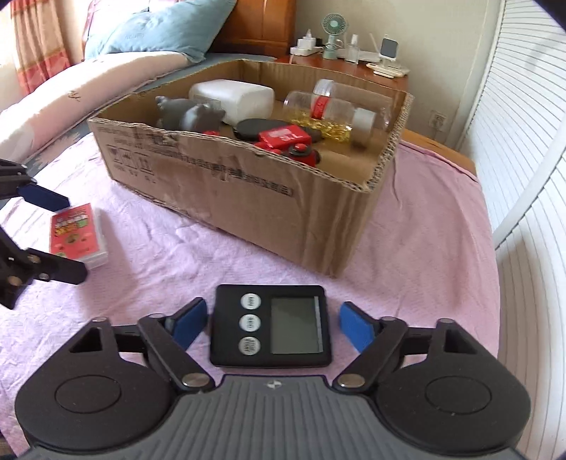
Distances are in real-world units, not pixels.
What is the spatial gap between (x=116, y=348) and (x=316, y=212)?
0.11m

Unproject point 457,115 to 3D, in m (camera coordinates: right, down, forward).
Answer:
(0.824, -0.577, 0.884)

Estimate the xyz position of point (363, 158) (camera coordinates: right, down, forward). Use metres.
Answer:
(0.084, -0.080, 0.233)

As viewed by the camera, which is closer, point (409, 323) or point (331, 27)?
point (409, 323)

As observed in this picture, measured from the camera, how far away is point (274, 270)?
0.18 meters

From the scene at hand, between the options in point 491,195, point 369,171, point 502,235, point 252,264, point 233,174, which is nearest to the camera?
point 233,174

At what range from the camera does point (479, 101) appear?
0.73 meters

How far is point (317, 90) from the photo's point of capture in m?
0.26

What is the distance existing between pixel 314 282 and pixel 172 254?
10.3 cm

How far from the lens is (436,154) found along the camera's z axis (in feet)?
0.93

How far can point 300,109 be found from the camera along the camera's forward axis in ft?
0.79

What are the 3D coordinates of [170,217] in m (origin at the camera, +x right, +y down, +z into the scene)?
(-0.087, -0.021, 0.205)

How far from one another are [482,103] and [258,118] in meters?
1.06

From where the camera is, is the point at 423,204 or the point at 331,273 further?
the point at 423,204

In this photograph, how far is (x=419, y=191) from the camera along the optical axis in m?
0.24

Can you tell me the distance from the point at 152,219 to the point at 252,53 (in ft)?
3.49

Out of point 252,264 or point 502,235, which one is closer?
point 252,264

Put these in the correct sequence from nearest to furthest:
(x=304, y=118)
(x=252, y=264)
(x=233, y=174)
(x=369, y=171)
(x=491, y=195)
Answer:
(x=233, y=174) → (x=252, y=264) → (x=369, y=171) → (x=304, y=118) → (x=491, y=195)

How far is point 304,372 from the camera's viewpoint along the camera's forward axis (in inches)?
5.31

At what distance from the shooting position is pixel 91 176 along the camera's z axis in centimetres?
24.7

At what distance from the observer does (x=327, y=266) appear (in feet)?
0.51

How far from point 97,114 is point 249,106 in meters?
0.16

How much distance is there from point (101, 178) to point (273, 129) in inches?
7.82
